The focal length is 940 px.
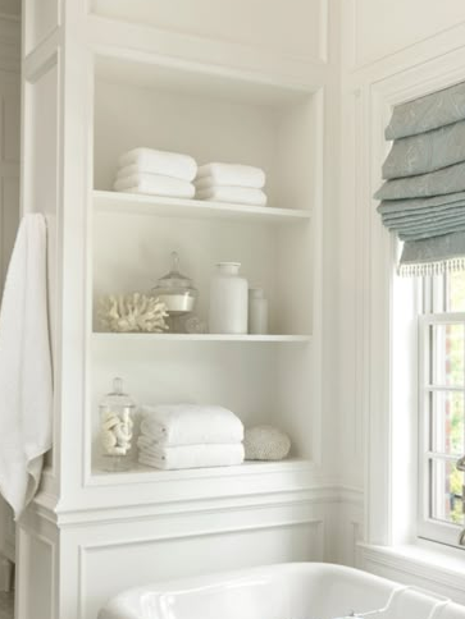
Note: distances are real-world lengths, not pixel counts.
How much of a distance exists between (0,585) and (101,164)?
2528 mm

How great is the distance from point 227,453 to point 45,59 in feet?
4.57

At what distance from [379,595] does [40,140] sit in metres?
1.80

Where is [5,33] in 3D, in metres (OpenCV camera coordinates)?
(-1.14, -1.40, 4.92)

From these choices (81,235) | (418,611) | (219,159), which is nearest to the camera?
(418,611)

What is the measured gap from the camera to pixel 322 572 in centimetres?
285

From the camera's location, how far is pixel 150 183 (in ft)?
9.89

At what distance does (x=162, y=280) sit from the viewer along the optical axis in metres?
3.19

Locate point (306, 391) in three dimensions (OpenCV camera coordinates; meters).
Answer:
(0.27, 0.29, 3.34)

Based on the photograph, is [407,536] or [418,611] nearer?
[418,611]

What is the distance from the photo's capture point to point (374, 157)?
3150mm

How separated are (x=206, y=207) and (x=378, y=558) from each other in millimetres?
1283

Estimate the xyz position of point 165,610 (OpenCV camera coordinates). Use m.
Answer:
(-0.18, 0.82, 2.58)

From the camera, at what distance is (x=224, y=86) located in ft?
10.7

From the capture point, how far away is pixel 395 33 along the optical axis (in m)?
3.07

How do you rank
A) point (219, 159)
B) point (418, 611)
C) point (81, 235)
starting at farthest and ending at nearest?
1. point (219, 159)
2. point (81, 235)
3. point (418, 611)

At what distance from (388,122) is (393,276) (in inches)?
20.3

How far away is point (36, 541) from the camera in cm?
309

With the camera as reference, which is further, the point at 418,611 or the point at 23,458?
the point at 23,458

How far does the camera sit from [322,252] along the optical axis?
3.30 metres

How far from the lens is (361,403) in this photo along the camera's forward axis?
3185 millimetres

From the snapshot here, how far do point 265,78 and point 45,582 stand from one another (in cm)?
180

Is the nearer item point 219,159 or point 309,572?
point 309,572
